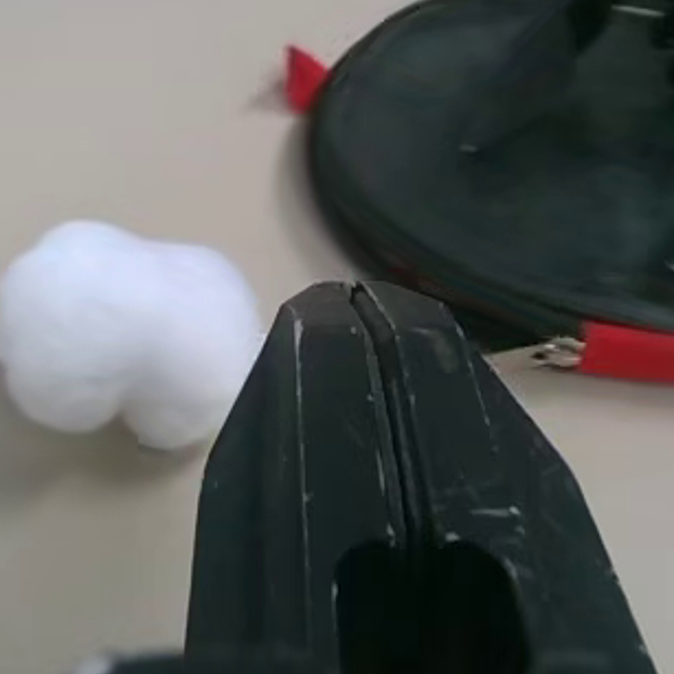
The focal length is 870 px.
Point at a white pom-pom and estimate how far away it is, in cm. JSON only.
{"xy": [115, 321], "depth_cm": 18.7}
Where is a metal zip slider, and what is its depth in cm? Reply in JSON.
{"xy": [565, 352], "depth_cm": 21.9}
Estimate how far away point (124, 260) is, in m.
0.193
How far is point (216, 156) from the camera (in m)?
0.286
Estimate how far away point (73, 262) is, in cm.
18.9
